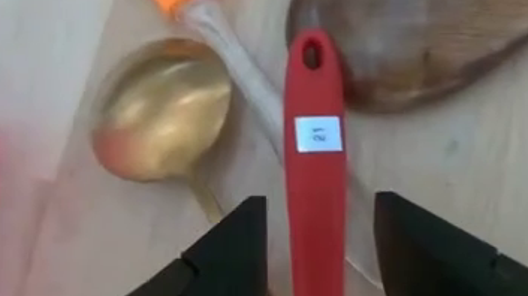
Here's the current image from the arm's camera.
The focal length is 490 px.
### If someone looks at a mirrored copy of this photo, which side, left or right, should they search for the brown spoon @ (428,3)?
left

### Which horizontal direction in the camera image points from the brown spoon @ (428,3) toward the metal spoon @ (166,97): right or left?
left

